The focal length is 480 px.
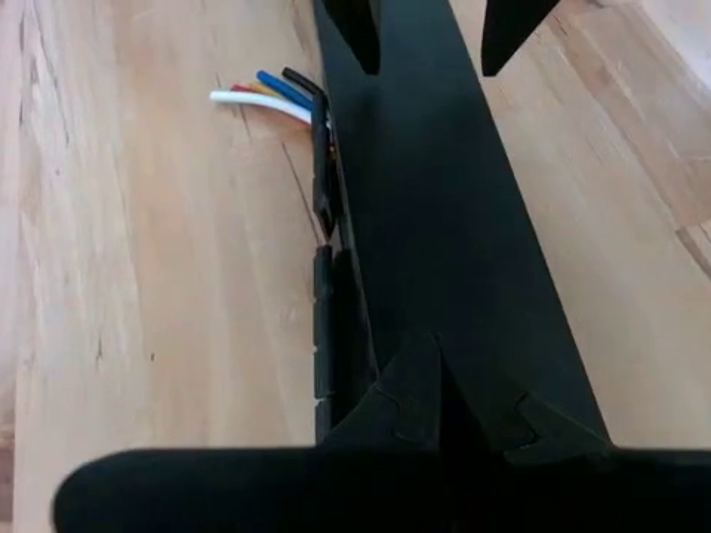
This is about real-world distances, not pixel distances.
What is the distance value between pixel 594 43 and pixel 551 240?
11.6cm

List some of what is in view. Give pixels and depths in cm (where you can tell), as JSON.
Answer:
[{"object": "long black lid strip", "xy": [439, 253], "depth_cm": 12.1}, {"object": "flat black cover", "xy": [425, 222], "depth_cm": 12.6}, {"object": "desk", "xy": [116, 296], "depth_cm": 18.8}, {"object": "cables", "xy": [267, 99]}]

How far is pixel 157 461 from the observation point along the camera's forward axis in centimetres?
3.6

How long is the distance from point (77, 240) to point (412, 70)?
14.7 centimetres

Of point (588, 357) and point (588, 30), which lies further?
point (588, 30)

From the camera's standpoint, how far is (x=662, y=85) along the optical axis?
20.9 centimetres

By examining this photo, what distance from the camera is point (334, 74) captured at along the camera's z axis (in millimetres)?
153

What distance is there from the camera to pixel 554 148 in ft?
0.653

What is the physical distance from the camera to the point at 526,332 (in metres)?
0.109

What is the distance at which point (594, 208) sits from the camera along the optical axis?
0.185m

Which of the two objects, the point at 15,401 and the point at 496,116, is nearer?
the point at 15,401

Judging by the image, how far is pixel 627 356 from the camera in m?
0.158

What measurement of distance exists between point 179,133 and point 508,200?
0.514 ft

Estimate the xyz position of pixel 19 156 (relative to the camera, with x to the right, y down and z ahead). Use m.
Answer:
(-0.146, -0.048, 0.224)

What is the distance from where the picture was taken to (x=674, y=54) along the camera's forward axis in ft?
0.713

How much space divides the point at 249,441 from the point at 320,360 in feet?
0.113

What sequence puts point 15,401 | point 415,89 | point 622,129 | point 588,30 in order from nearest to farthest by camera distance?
point 415,89
point 15,401
point 622,129
point 588,30

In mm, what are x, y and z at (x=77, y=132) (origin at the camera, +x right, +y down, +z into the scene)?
(-124, -60, 226)
